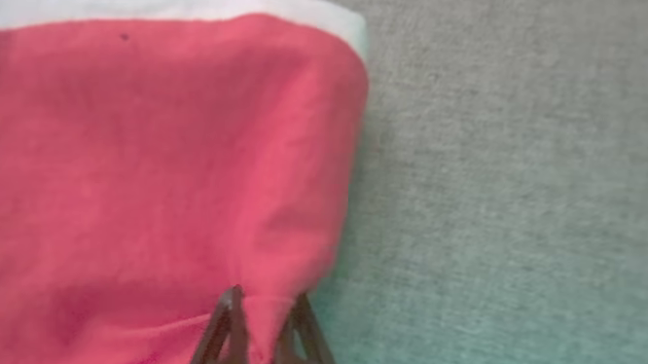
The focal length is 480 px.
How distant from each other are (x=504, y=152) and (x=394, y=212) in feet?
0.091

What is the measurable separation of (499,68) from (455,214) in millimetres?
40

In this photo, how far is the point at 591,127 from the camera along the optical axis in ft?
0.383

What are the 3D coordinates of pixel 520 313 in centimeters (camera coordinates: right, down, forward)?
(3.9, 2.7, 10.0)

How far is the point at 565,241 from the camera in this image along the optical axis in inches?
4.15

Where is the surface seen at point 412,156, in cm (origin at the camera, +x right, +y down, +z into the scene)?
(2.1, -0.6, 12.1)

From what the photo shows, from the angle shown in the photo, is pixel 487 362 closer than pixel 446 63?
Yes

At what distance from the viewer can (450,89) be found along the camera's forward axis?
0.128m

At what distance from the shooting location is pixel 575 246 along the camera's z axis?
105 millimetres

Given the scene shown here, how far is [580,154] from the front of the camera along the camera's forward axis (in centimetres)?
11.4

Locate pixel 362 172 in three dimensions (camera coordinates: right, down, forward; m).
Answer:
(0.009, -0.002, 0.121)

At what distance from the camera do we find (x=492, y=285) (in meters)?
0.103

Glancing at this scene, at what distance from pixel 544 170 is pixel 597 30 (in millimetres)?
40

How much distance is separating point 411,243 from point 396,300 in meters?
0.013

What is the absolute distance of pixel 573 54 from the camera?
0.416 ft

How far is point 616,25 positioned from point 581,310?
0.071m

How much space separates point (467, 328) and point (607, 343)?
0.99 inches

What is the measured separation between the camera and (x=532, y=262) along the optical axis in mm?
104

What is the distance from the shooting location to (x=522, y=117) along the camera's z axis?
12.1 centimetres
